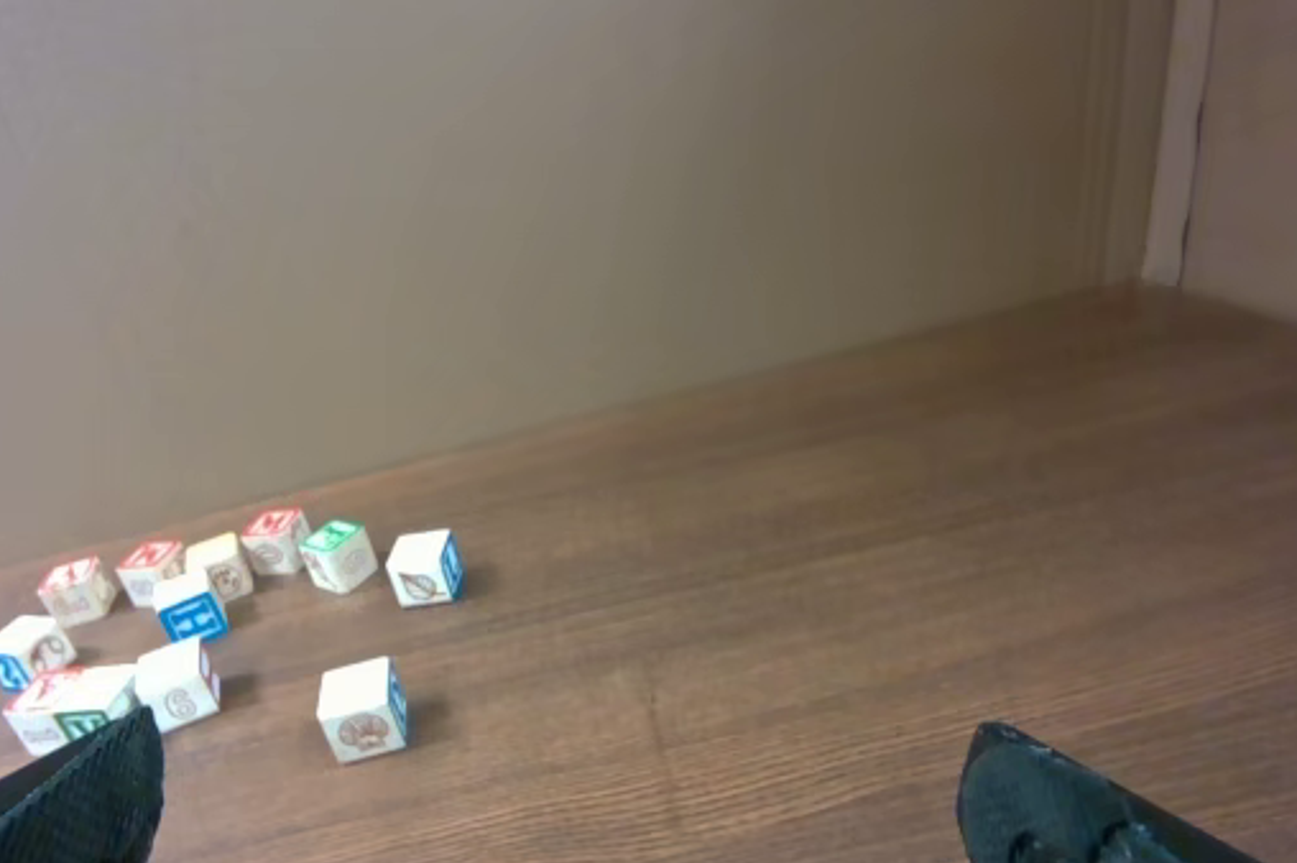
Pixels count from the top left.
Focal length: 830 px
Q1. Trimming the image upward from its lower edge, which of the blue-lettered cube seen at (425, 560) or the pale cream cube seen at (361, 713) is the first to be trimmed off?
A1. the pale cream cube

Q2. Suppose the blue-faced cube seen at (26, 649) slid a tiny bit left within the picture. Would its on-screen distance from the pale cream cube seen at (361, 713) grow?
A2. yes

Q3. If someone pokes the left side of the blue-faced cube seen at (26, 649) from the camera's perspective, does it slide closer or farther with respect to the blue-lettered cube seen at (425, 560)?
A3. closer

Q4. A person stands in front of the camera, facing it. Which of their hands, right or left, is nearer to the pale cream cube seen at (361, 713)?
A4. right

